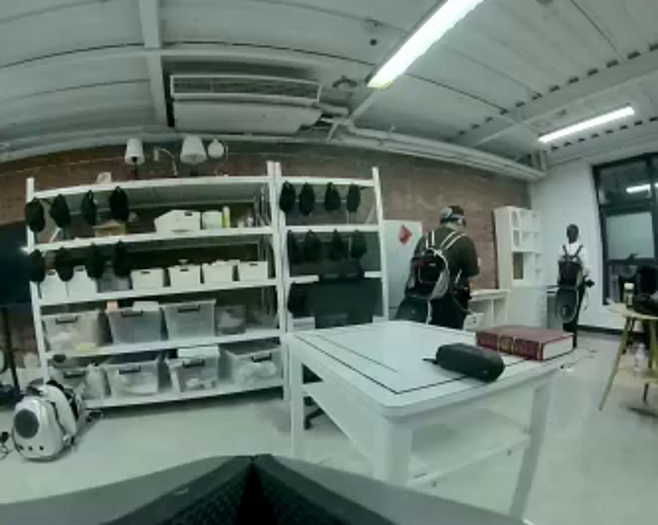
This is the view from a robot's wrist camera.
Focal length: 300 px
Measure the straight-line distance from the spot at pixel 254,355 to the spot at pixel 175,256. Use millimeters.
1271 millimeters
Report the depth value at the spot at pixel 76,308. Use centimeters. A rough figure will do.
194 centimeters
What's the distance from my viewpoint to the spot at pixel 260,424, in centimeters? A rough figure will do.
184 centimeters
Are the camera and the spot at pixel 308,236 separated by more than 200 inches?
Nope
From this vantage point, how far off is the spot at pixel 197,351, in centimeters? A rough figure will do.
202 centimeters
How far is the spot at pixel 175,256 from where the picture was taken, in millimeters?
2595 millimeters
